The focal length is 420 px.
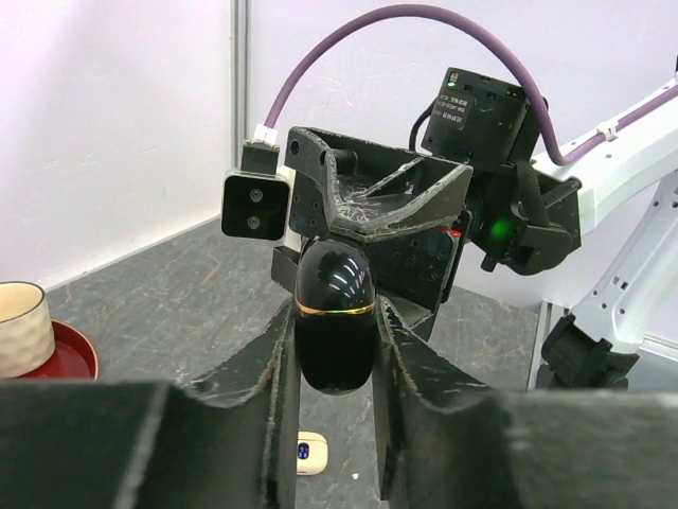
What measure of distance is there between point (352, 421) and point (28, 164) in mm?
587

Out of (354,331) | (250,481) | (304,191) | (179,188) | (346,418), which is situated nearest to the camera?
(250,481)

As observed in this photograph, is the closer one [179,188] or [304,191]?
[304,191]

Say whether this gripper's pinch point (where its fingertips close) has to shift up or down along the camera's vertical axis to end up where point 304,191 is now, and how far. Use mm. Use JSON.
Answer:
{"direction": "up", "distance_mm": 56}

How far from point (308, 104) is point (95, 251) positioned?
500mm

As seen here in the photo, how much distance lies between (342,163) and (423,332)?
8.9cm

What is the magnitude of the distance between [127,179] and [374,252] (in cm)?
69.3

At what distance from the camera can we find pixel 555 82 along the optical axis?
2.145ft

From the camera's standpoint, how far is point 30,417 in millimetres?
32

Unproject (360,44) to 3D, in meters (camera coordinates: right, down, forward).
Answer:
(0.029, -0.398, 0.772)

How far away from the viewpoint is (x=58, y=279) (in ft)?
2.232

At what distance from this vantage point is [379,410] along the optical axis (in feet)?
0.361

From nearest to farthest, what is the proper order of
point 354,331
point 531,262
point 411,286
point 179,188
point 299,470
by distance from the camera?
point 354,331 < point 411,286 < point 531,262 < point 299,470 < point 179,188

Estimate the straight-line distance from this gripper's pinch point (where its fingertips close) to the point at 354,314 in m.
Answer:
0.035

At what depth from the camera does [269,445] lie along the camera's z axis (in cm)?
7.0

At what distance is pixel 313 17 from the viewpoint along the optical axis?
31.25 inches

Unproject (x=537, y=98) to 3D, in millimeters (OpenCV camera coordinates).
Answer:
(117, -97, 251)

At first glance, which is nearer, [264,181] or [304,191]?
[304,191]

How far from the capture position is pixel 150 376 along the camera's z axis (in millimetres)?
522

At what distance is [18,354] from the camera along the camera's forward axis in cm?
47.7

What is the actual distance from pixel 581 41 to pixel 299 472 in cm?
70.7

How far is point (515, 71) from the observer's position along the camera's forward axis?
0.247m

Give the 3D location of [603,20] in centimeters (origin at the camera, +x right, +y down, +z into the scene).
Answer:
(37.7, -34.4, 59.8)

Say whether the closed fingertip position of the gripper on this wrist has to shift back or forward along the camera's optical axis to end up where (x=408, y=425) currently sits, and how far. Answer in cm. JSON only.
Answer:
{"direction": "back", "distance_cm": 8.4}

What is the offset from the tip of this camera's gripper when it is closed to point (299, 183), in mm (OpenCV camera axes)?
(-24, -60, 88)

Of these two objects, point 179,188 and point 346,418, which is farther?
point 179,188

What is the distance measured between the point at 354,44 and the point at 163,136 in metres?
0.404
